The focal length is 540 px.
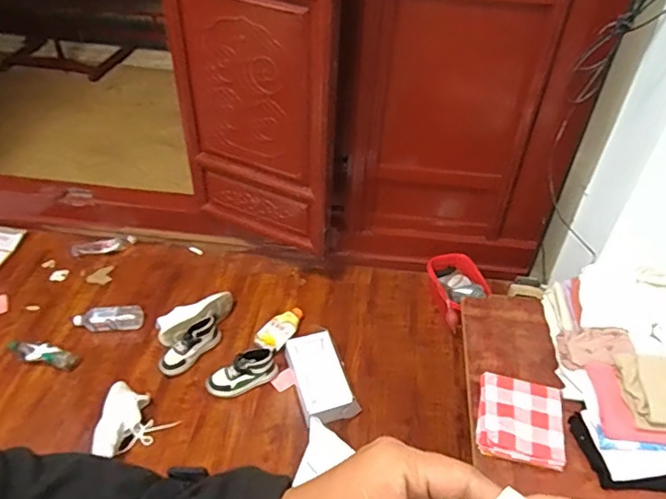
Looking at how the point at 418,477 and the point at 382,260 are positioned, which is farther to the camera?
the point at 382,260

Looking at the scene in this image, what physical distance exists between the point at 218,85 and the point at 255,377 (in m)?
0.837

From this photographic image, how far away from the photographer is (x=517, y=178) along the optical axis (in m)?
1.699

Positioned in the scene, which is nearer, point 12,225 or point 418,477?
point 418,477

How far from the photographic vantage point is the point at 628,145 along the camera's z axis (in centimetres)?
132.7

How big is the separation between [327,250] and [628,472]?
3.787 ft

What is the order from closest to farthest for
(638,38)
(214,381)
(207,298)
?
1. (638,38)
2. (214,381)
3. (207,298)

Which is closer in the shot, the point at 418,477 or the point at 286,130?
the point at 418,477

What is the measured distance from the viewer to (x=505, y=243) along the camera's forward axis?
1799 mm

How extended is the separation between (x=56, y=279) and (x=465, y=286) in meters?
1.411

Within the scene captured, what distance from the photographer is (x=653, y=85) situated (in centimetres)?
121.9

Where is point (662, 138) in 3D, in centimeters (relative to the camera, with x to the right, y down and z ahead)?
(75.6, -25.5, 117.9)

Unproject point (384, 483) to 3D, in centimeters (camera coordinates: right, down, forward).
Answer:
(2.4, 11.0, 25.2)

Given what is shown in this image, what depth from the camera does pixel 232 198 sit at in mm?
1823

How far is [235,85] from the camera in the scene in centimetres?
150.1

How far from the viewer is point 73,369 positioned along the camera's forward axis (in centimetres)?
169.1

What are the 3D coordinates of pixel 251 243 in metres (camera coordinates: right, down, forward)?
(-0.294, -0.022, 1.966)

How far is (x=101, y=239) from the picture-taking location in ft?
6.742

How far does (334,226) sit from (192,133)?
555 mm

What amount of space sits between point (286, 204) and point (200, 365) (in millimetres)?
561

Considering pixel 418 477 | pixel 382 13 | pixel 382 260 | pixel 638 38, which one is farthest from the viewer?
pixel 382 260

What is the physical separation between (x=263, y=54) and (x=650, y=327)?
1.206 m

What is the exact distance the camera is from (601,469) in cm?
109.5
